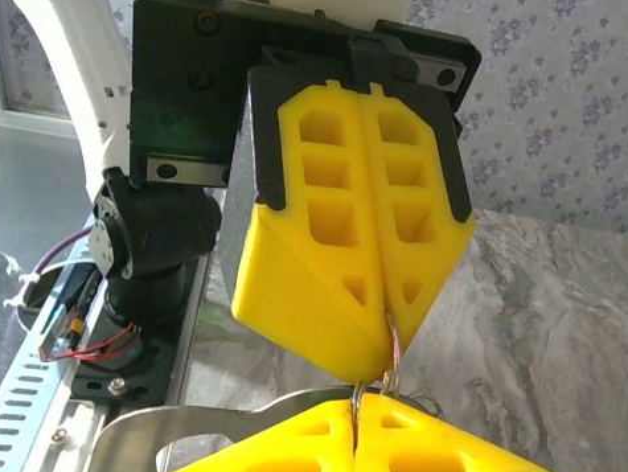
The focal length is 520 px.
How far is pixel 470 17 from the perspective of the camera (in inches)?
24.36

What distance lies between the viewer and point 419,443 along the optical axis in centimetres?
7.3

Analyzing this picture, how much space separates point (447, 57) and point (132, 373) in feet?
1.19

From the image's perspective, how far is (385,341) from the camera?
9.8 centimetres

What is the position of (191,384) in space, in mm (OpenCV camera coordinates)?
(-100, 122, 432)

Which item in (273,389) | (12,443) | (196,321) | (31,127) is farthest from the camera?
(31,127)

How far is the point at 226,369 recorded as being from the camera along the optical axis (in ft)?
1.47

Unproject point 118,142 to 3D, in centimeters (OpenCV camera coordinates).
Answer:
(-14.3, -6.9, 38.8)

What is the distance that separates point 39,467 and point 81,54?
293 mm

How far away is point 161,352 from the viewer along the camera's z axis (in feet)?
1.45

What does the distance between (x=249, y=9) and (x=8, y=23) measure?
2.071 feet

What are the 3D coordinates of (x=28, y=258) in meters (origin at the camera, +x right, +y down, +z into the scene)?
(-0.265, 0.021, 0.495)

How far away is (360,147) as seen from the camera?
115 millimetres

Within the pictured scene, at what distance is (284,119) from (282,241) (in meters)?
0.03

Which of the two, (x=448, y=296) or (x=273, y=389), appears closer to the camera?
(x=273, y=389)

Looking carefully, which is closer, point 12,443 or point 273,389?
point 12,443

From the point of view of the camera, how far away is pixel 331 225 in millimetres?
108

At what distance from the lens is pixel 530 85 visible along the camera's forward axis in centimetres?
67.4

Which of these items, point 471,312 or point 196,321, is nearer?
point 196,321

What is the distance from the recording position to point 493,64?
2.150 feet

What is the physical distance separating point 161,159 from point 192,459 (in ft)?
0.96

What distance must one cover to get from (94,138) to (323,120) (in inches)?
12.57

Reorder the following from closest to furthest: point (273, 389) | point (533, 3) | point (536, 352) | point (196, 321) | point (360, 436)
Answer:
point (360, 436) → point (273, 389) → point (196, 321) → point (536, 352) → point (533, 3)
